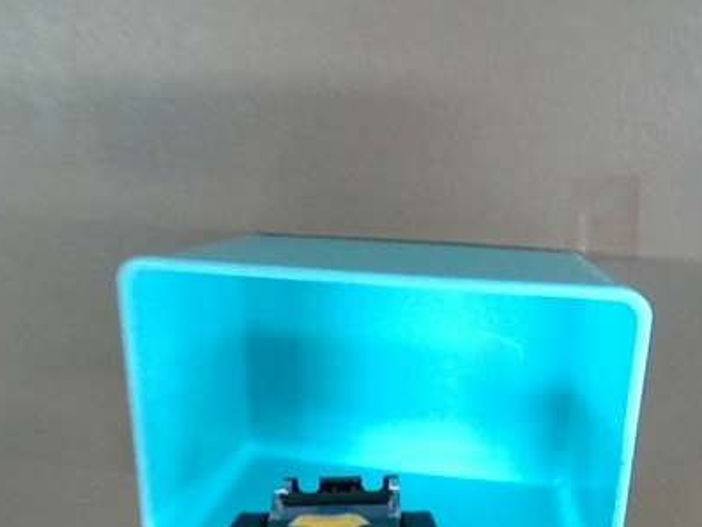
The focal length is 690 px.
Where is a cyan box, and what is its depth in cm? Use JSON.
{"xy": [469, 370], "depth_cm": 25.6}
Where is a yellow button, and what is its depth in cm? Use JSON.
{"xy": [312, 524], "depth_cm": 14.1}
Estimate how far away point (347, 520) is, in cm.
14.3
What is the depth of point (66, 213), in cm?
26.7
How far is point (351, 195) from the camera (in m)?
0.24
